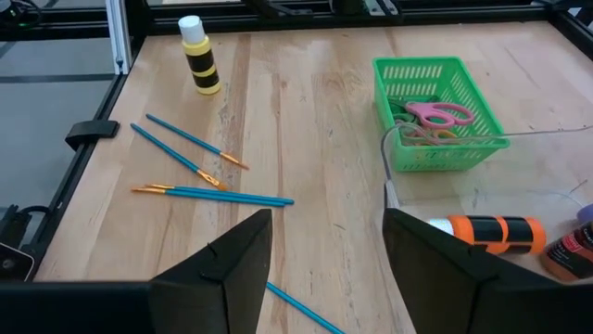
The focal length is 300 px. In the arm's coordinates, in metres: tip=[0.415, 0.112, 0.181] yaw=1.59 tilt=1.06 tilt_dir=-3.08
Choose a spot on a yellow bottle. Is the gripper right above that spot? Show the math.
Yellow bottle: at (196, 41)
Spot straight below the gripper: (323, 331)
Error right in the image ≈ -0.142 m
Error up in the image ≈ 0.298 m
Image right, in the arm's axes = (cos(yaw), sin(yaw)) = (cos(1.59), sin(1.59)) = (-0.019, 1.000)
Image up, in the arm's axes = (-sin(yaw), cos(yaw)) = (-1.000, -0.019)
Move = error right × image right + error up × image up = -0.142 × (-0.019, 1.000) + 0.298 × (-1.000, -0.019) = (-0.295, -0.148) m
New position = tip + move = (0.415, 0.112) + (-0.295, -0.148) = (0.120, -0.036) m
Distance to move = √((-0.295)² + (-0.148)²) = 0.330 m
Lined up (within 0.02 m)? 0.330 ≥ 0.02, so no
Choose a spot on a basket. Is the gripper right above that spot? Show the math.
Basket: at (412, 79)
Spot straight below the gripper: (323, 331)
Error right in the image ≈ 0.132 m
Error up in the image ≈ 0.291 m
Image right, in the arm's axes = (cos(yaw), sin(yaw)) = (cos(1.59), sin(1.59)) = (-0.019, 1.000)
Image up, in the arm's axes = (-sin(yaw), cos(yaw)) = (-1.000, -0.019)
Move = error right × image right + error up × image up = 0.132 × (-0.019, 1.000) + 0.291 × (-1.000, -0.019) = (-0.294, 0.126) m
New position = tip + move = (0.415, 0.112) + (-0.294, 0.126) = (0.121, 0.238) m
Distance to move = √((-0.294)² + 0.126²) = 0.320 m
Lined up (within 0.02 m)? 0.320 ≥ 0.02, so no
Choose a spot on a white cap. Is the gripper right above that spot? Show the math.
White cap: at (190, 22)
Spot straight below the gripper: (323, 331)
Error right in the image ≈ -0.145 m
Error up in the image ≈ 0.305 m
Image right, in the arm's axes = (cos(yaw), sin(yaw)) = (cos(1.59), sin(1.59)) = (-0.019, 1.000)
Image up, in the arm's axes = (-sin(yaw), cos(yaw)) = (-1.000, -0.019)
Move = error right × image right + error up × image up = -0.145 × (-0.019, 1.000) + 0.305 × (-1.000, -0.019) = (-0.302, -0.151) m
New position = tip + move = (0.415, 0.112) + (-0.302, -0.151) = (0.113, -0.039) m
Distance to move = √((-0.302)² + (-0.151)²) = 0.338 m
Lined up (within 0.02 m)? 0.338 ≥ 0.02, so no
